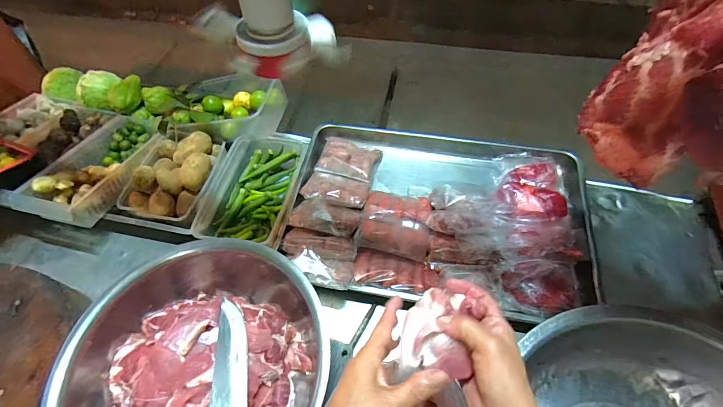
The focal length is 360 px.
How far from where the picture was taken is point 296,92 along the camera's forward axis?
183.4 cm

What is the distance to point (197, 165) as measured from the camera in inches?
27.95

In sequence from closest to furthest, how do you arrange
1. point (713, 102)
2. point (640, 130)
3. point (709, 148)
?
point (713, 102) → point (709, 148) → point (640, 130)

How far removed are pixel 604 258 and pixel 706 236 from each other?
3.528 feet

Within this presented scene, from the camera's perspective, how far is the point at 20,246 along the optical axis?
721 mm

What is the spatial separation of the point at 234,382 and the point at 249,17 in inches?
18.24

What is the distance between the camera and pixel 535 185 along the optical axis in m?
0.732

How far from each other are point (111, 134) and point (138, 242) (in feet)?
0.884

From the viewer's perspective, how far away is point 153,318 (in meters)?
0.613

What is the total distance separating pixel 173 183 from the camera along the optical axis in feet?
2.373

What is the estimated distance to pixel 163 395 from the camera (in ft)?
1.602

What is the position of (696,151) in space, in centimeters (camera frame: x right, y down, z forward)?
(31.1, -4.9, 33.4)

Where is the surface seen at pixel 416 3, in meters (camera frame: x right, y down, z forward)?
(0.387, -1.402, 2.512)

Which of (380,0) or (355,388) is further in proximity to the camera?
(380,0)

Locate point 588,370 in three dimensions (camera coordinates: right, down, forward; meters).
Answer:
(0.359, 0.263, 0.566)

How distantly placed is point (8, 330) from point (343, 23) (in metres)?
2.512

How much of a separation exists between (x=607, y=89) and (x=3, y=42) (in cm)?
181.4

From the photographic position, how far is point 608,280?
669 mm

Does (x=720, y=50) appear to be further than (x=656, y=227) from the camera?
No

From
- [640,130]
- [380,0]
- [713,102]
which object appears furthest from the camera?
[380,0]

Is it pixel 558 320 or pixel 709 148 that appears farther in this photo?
pixel 558 320

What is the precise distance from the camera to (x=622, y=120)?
0.407 m

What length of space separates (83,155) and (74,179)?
2.59 inches
